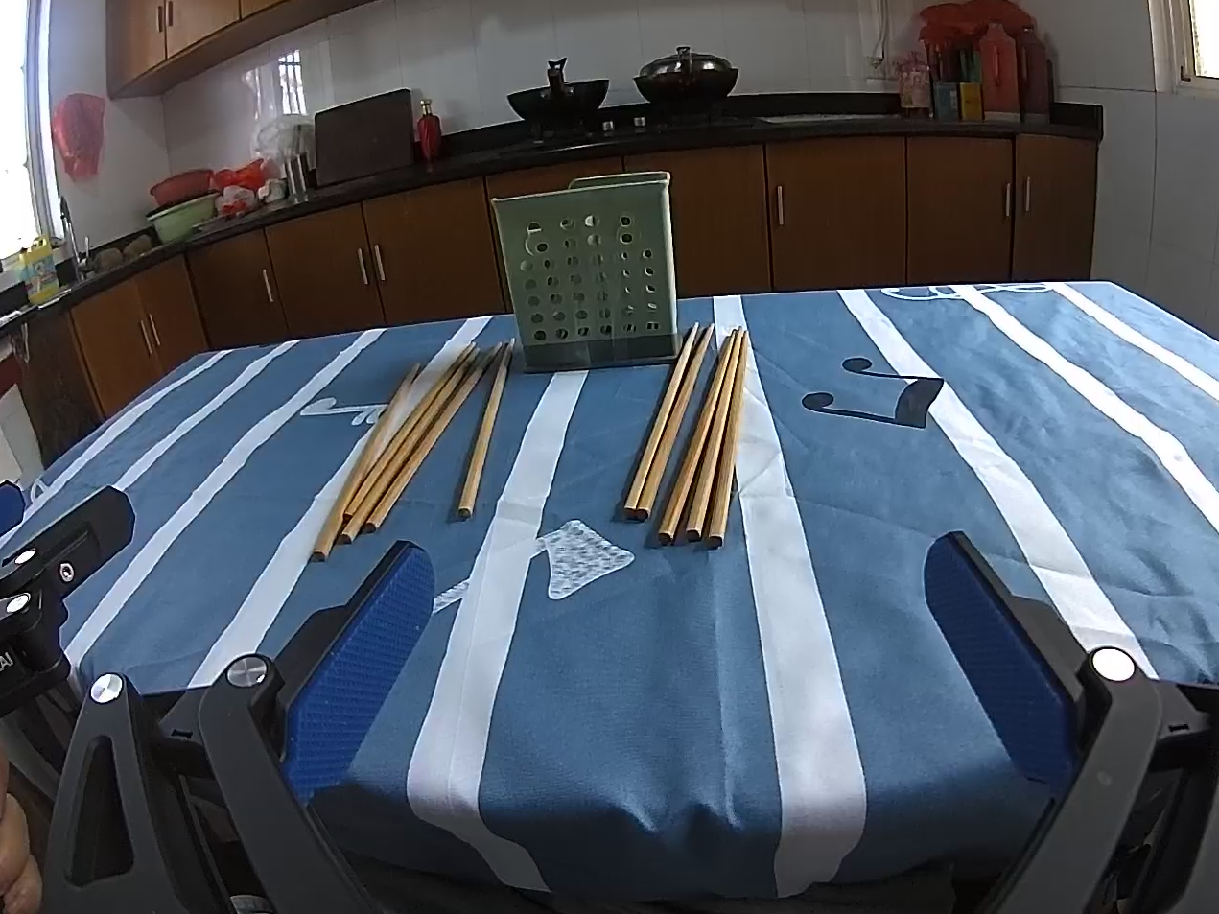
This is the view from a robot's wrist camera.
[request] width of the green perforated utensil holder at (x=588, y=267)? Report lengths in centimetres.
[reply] 12.6
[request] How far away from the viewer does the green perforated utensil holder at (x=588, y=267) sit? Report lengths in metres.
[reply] 0.427
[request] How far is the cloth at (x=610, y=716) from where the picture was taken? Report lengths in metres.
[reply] 0.185
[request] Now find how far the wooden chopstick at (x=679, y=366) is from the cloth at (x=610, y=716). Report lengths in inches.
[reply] 11.1
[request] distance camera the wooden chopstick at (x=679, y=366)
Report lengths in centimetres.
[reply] 43.6
